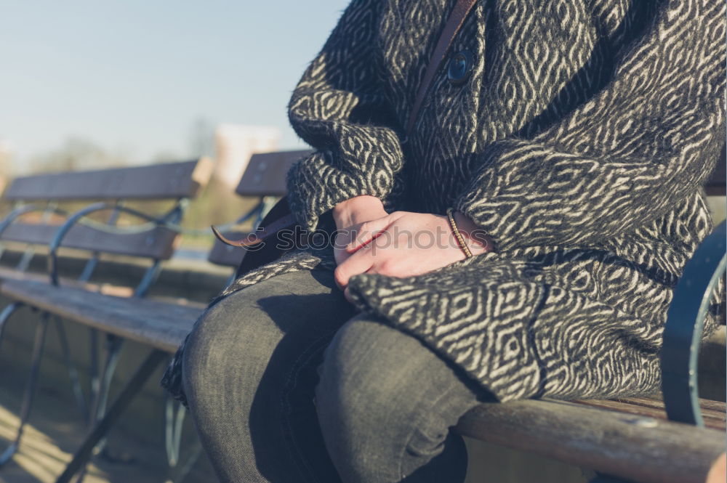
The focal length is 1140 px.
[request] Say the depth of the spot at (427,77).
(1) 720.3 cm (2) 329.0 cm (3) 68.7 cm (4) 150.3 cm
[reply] 4
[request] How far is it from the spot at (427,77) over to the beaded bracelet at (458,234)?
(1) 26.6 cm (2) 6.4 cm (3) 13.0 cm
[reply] 1
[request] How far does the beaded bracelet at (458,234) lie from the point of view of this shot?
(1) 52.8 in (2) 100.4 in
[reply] 1
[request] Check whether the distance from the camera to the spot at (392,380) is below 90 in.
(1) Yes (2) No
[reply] 1
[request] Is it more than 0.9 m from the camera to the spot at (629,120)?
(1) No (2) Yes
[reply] 2
